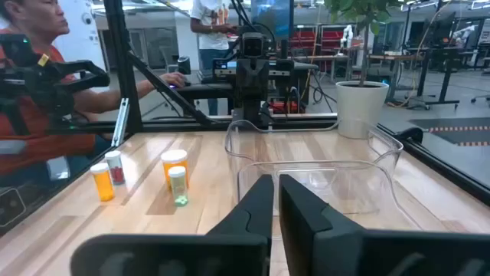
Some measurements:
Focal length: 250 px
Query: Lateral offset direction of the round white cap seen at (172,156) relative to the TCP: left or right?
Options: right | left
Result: left
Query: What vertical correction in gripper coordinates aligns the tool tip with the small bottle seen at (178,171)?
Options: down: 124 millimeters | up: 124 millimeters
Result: down: 124 millimeters
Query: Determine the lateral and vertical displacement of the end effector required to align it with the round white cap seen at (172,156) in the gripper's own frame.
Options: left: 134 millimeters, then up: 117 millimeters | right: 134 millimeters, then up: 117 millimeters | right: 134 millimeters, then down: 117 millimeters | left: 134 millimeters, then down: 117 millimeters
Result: left: 134 millimeters, then down: 117 millimeters
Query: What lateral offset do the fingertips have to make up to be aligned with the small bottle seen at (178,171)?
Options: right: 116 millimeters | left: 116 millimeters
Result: left: 116 millimeters
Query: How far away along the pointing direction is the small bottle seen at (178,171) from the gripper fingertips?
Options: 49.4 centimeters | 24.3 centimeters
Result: 24.3 centimeters
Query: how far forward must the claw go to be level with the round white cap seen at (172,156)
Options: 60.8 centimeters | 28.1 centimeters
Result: 28.1 centimeters
